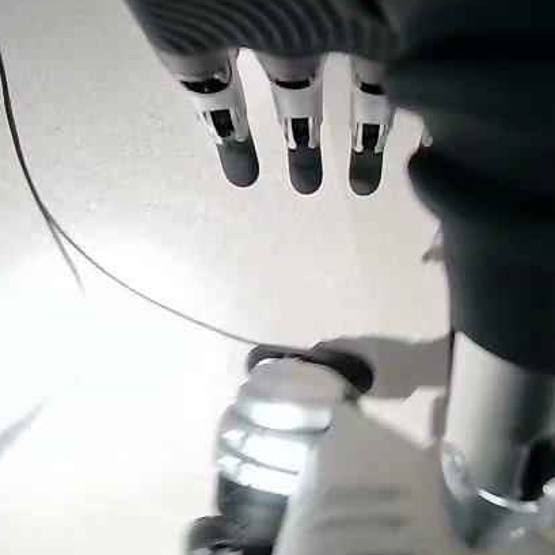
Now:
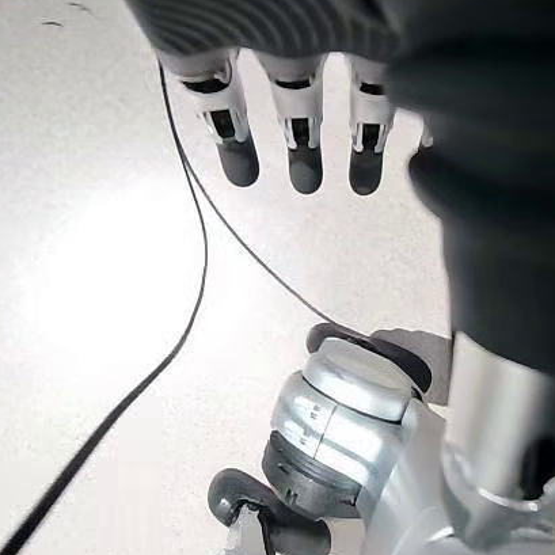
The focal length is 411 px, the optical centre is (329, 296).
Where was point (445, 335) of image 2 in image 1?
[373, 338]
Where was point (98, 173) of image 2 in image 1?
out of view
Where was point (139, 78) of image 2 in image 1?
[12, 149]
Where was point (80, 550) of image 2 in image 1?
out of view
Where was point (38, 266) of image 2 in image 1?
out of view
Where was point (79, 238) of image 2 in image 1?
out of view
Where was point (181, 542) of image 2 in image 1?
out of view
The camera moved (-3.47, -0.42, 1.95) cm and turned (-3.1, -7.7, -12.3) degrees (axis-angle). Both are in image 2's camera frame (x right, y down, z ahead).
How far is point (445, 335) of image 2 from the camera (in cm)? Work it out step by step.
In image 1: (373, 338)
Lens distortion: small
With the camera's turn undone = (373, 338) rotated by (3.1, 7.7, 12.3) degrees = (421, 331)
Parallax in x = 421 - 445 = -24 px
Pixels from centre = 421 - 329 = 92 px
Depth = (focal length × move right - pixels from centre × move ahead) / parallax = (411 × (-3.47) - 92 × 1.95) / (-24) = (-1426.17 - 179.4) / (-24) = -1605.57 / (-24) = 66.9 cm
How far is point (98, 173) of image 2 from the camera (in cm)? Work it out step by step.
In image 1: out of view, so can't triangulate
Estimated depth ≈ 68.0 cm
